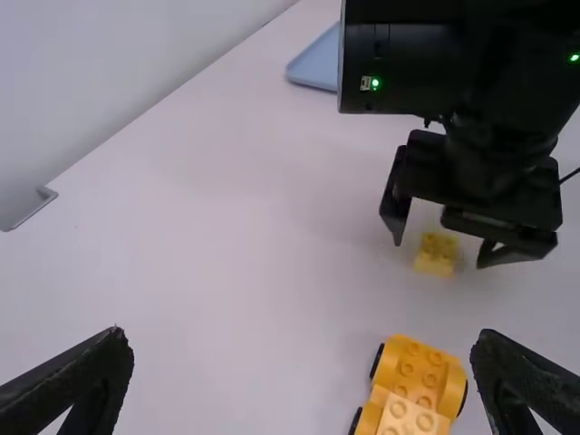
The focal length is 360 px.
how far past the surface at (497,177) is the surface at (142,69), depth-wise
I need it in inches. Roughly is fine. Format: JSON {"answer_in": 13}
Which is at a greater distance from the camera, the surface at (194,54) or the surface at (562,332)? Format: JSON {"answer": "surface at (194,54)"}
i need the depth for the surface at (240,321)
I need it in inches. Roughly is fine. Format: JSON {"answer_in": 12}
